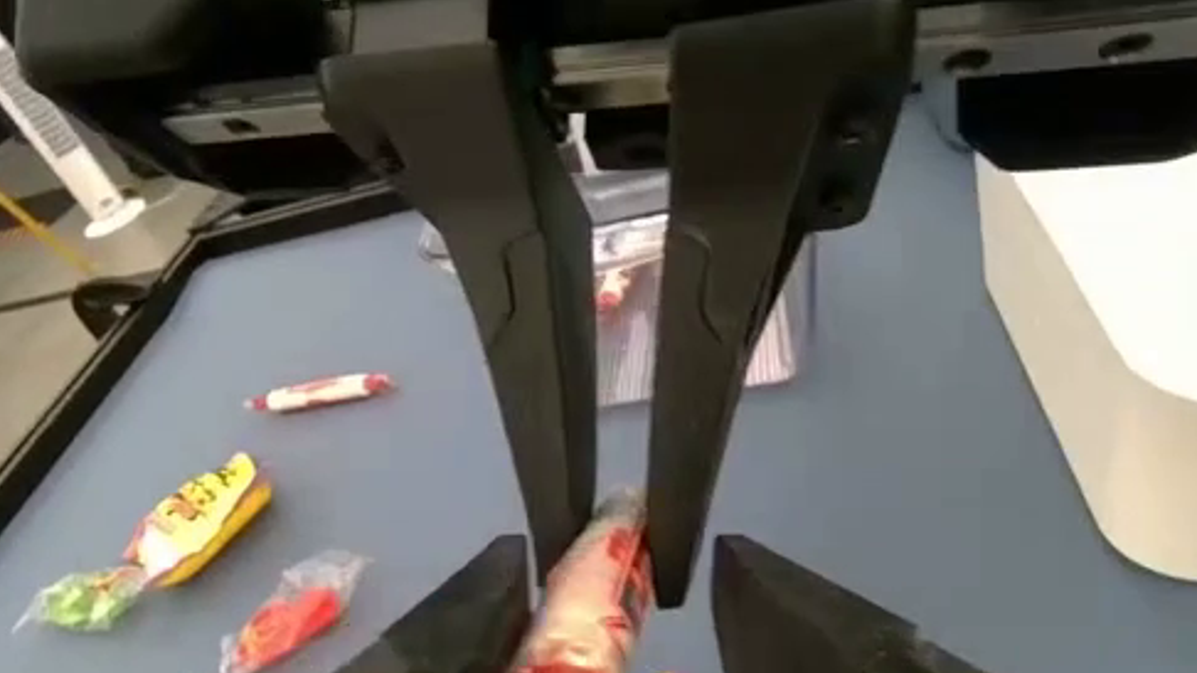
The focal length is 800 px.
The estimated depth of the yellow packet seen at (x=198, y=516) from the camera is 384 millimeters.
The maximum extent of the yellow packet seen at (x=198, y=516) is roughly 72 millimeters.
